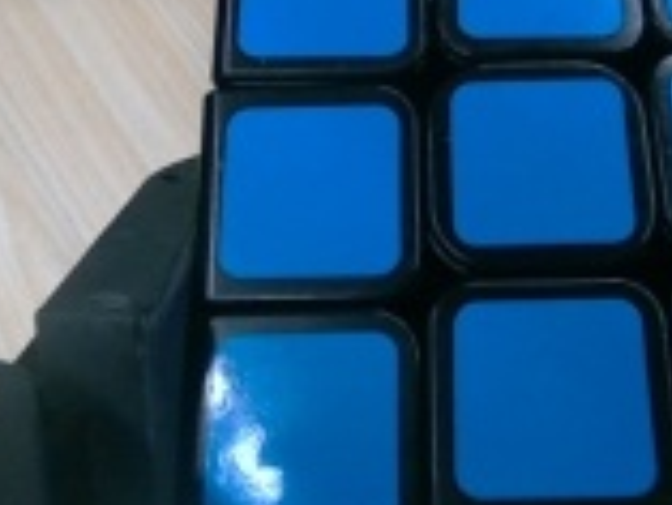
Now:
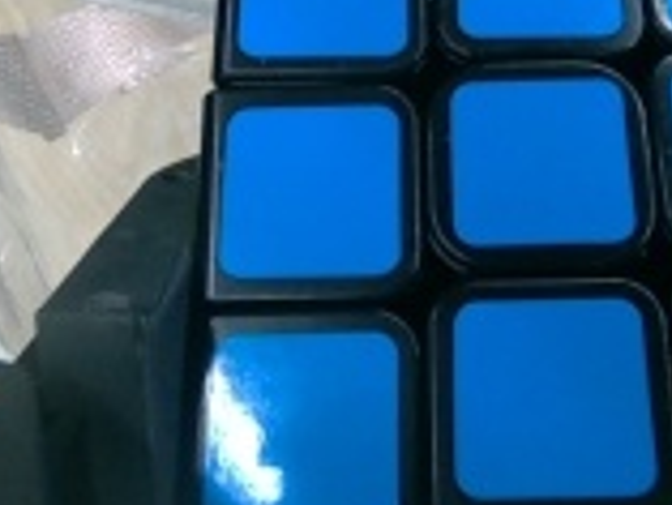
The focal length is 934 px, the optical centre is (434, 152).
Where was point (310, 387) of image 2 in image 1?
moved
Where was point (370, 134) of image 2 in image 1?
moved
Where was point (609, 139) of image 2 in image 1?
moved
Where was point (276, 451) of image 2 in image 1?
moved
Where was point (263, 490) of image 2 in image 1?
moved
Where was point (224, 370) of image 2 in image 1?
moved
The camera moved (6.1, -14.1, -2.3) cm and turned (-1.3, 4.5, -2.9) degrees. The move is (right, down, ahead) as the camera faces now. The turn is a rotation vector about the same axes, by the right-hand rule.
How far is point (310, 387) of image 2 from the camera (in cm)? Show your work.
Same point in image 1: it moved, so can't triangulate
Estimated depth: about 7.5 cm
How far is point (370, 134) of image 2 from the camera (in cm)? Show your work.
Same point in image 1: it moved, so can't triangulate
Estimated depth: about 8.3 cm
